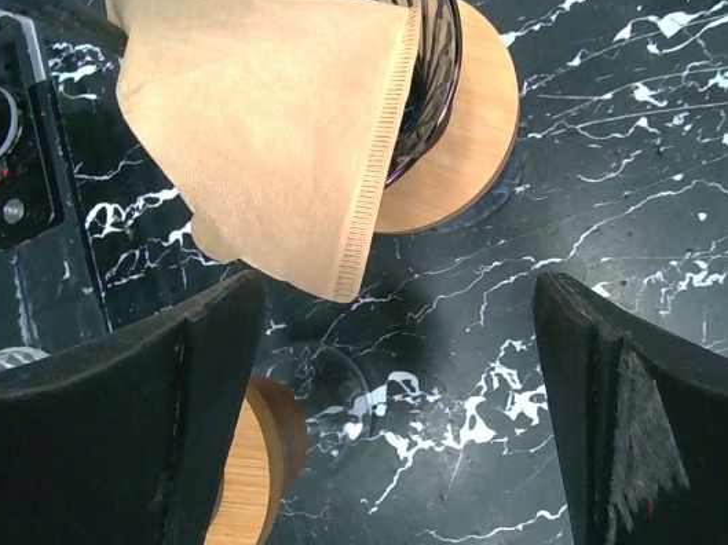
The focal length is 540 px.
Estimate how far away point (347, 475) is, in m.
0.35
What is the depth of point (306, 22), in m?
0.19
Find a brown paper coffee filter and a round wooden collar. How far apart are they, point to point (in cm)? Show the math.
Brown paper coffee filter: pixel (263, 84), depth ≈ 18.2 cm
Round wooden collar: pixel (449, 179), depth ≈ 24.5 cm
Gap in the image plane ≈ 7.1 cm
Depth gap = 24.5 − 18.2 = 6.3 cm
Total distance = √(gap in the image plane² + depth gap²) = √(7.1² + 6.3²) = 9.5 cm
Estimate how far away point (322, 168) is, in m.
0.18
